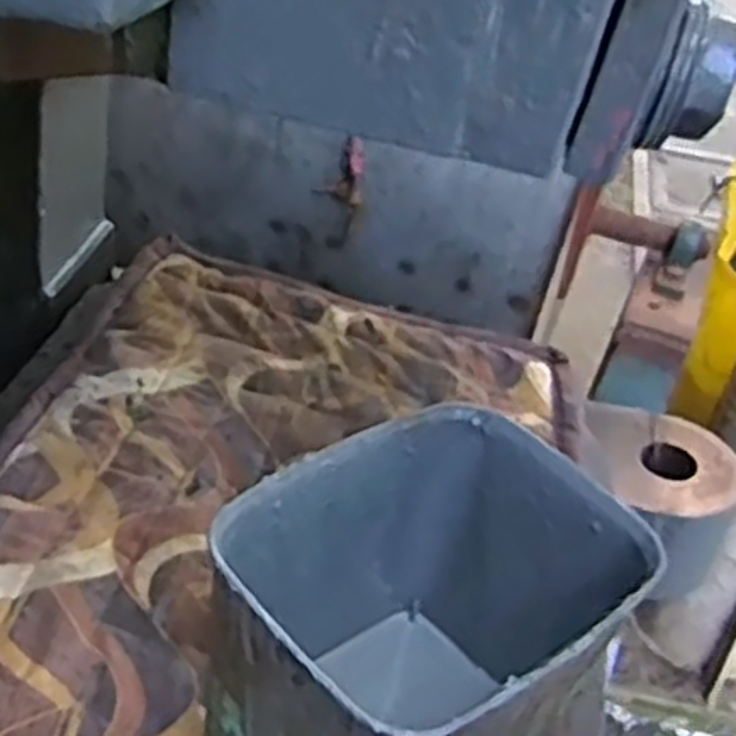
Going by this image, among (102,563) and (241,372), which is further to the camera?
(241,372)

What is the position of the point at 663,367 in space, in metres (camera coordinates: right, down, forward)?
(0.325, 0.000, 1.168)

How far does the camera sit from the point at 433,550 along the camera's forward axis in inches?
19.79

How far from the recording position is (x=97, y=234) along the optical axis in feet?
2.652

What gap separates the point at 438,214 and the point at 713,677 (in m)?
0.734

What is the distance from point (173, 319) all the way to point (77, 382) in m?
0.098

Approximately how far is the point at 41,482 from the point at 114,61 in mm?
282

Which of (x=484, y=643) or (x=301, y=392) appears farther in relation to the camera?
(x=301, y=392)

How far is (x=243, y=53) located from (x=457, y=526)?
0.781ft

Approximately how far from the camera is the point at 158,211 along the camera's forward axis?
1.210m

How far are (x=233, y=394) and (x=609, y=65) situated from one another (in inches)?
14.80

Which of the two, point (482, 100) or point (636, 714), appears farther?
point (636, 714)

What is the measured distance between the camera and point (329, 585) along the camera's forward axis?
468 millimetres

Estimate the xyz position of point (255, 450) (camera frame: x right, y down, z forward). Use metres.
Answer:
(-0.072, 0.052, 0.640)

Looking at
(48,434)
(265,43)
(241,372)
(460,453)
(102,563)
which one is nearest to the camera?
(265,43)

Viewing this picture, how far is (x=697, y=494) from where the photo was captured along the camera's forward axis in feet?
2.740

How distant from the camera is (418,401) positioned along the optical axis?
2.335ft

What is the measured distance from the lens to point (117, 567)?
1.791 feet

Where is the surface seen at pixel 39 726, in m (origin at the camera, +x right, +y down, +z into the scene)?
(-0.153, 0.167, 0.456)

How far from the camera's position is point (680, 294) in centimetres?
121.3

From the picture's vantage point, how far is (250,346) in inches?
28.16

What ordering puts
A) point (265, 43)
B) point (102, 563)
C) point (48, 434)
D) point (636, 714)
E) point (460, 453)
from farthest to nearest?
point (636, 714), point (48, 434), point (102, 563), point (460, 453), point (265, 43)

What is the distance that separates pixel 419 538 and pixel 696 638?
3.258 ft
